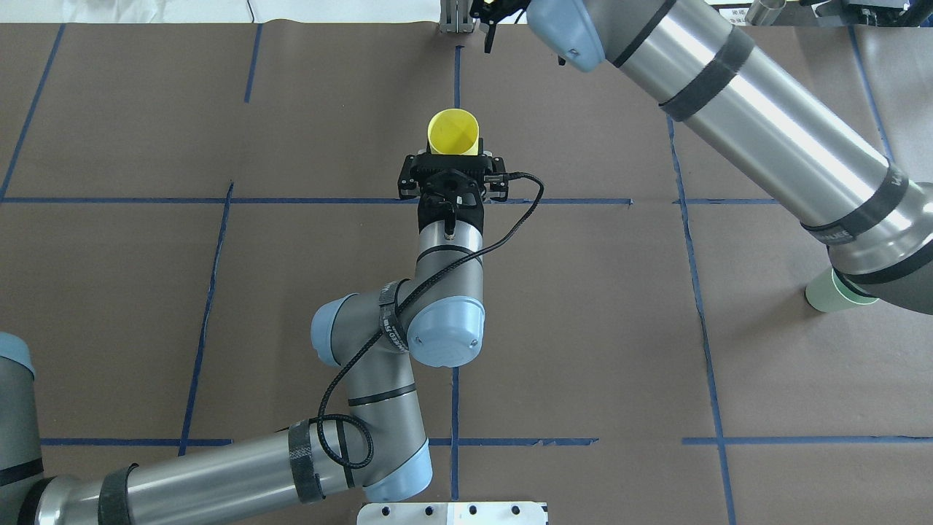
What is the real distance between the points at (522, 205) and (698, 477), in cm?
50.0
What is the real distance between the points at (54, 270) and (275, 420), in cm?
46.6
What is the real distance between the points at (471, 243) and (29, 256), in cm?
79.4
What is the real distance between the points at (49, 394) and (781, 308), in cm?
114.9
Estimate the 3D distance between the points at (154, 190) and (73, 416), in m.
0.383
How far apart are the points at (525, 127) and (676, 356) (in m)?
0.479
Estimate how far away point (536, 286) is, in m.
0.845
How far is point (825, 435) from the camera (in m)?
0.763
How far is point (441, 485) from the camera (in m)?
0.735
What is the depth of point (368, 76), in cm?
98.9
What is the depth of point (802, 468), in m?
0.749
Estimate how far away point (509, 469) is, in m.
0.741
